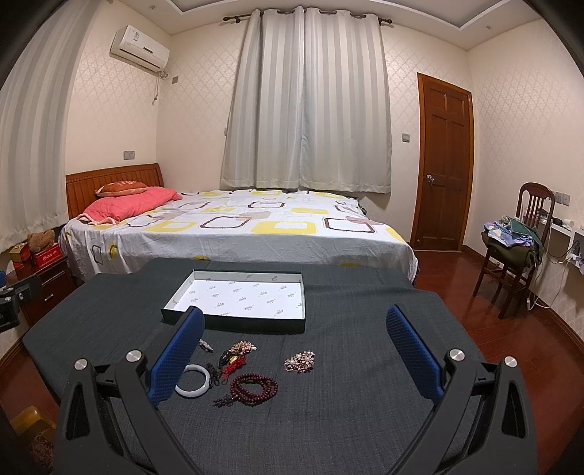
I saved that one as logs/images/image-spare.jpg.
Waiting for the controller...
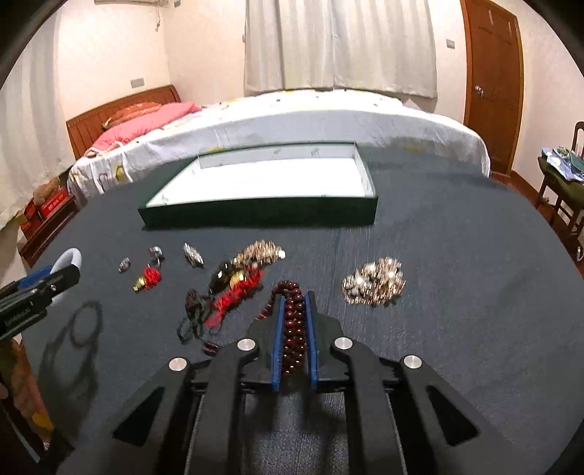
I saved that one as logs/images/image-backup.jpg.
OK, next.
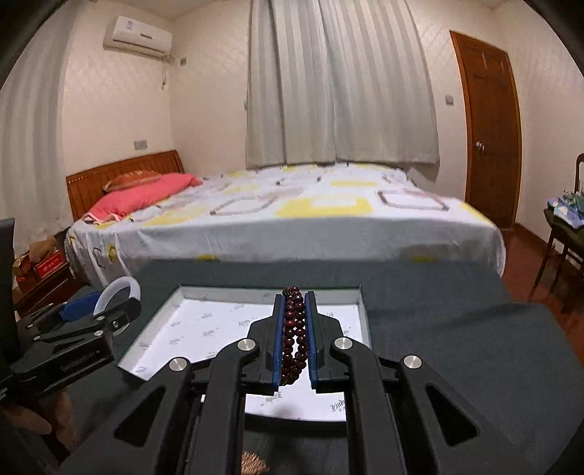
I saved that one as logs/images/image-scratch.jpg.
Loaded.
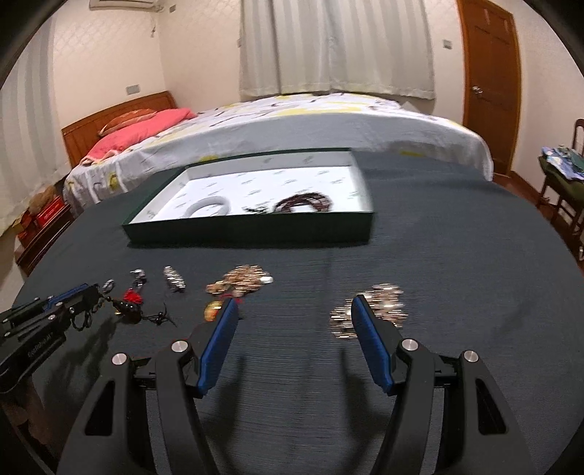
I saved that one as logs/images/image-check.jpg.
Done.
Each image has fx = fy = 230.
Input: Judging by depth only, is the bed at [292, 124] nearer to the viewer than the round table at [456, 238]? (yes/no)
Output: No.
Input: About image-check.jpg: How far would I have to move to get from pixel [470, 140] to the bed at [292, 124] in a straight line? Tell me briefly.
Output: Just about 0.50 m.
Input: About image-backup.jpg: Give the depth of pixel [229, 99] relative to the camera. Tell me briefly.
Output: Maybe 1.76 m.
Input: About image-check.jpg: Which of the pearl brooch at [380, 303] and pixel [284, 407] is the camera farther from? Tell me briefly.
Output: I think the pearl brooch at [380, 303].
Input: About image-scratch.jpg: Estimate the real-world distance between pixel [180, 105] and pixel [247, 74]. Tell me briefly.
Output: About 0.80 m apart.
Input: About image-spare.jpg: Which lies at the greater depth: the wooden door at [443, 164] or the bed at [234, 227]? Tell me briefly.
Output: That would be the wooden door.
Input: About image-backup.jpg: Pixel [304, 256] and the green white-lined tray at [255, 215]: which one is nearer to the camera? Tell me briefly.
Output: Pixel [304, 256] is the nearer one.
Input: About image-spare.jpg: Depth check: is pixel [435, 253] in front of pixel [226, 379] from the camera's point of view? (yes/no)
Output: No.
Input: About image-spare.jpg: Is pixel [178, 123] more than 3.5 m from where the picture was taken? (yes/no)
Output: No.
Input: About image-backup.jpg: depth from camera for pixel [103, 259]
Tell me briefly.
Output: Approximately 0.25 m.
